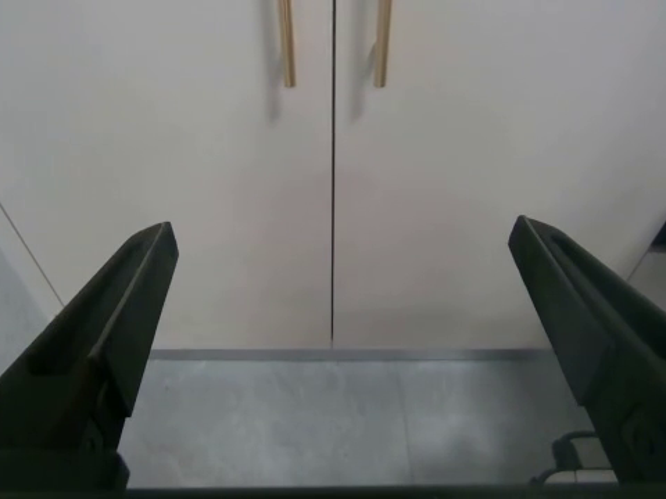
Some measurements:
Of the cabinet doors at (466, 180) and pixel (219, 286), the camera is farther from pixel (219, 286).
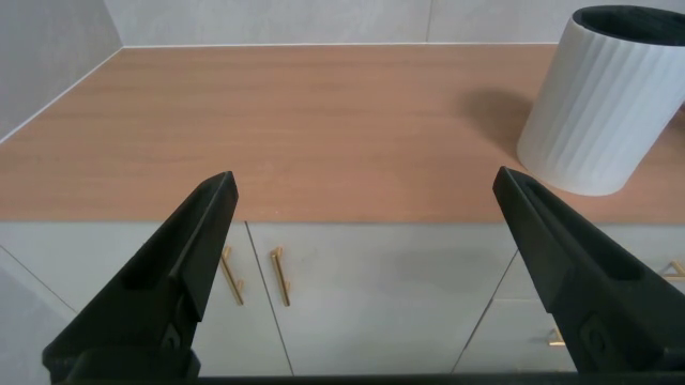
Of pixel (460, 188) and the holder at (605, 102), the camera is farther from pixel (460, 188).
